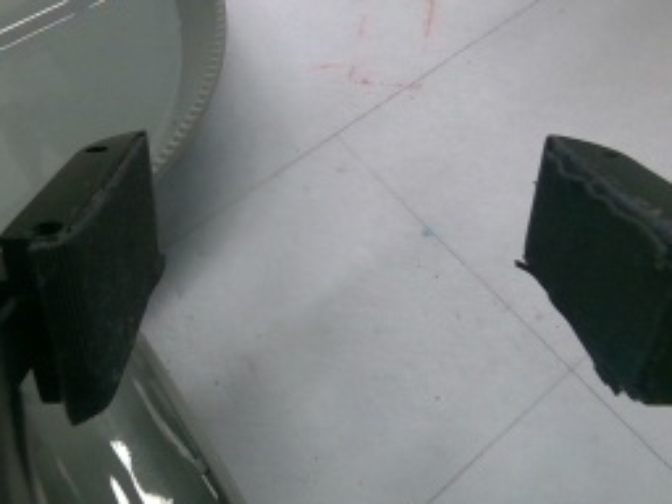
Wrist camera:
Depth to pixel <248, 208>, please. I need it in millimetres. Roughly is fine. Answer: It's roughly 165mm from the lens.
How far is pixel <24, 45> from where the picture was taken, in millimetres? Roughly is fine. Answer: Its depth is about 191mm.
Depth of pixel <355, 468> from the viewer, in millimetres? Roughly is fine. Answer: I'd say 135mm.
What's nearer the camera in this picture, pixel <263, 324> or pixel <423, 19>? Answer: Going with pixel <263, 324>.
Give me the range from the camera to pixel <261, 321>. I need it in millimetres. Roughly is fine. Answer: About 151mm.
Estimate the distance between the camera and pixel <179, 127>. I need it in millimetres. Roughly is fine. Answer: Close to 144mm.
